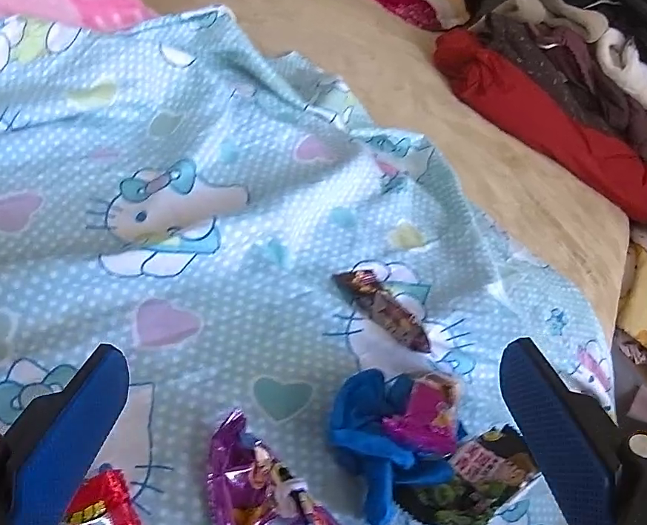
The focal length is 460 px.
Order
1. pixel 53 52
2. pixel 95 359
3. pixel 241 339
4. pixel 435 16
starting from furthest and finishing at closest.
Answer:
pixel 435 16
pixel 53 52
pixel 241 339
pixel 95 359

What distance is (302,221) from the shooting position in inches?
11.25

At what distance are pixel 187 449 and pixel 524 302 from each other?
0.281 m

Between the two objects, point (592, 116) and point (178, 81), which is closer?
point (178, 81)

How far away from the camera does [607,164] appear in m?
0.701

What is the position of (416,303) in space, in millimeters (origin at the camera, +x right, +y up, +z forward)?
(63, -28, 305)

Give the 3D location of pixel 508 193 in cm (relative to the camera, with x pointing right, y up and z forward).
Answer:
(22.9, 8.2, 52.5)

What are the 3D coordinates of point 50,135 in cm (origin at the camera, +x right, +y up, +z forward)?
(-17.3, 7.7, 24.3)

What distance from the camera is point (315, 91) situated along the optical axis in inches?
16.11

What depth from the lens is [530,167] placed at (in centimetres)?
62.6

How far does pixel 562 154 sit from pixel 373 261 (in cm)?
56.4

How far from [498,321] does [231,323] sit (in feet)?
0.591

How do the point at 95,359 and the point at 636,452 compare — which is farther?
the point at 95,359

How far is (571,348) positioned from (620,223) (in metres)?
0.498

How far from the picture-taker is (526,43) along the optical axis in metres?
0.697

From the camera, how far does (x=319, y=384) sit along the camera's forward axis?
233mm

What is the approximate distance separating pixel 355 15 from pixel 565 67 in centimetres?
43.4

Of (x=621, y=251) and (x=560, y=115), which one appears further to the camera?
(x=560, y=115)

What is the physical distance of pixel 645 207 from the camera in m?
0.723

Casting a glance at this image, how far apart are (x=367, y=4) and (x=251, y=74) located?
0.723m

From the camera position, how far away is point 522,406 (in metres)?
0.099

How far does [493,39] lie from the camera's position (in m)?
0.722

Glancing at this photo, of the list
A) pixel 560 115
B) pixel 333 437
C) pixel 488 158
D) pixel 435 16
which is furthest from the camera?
pixel 435 16
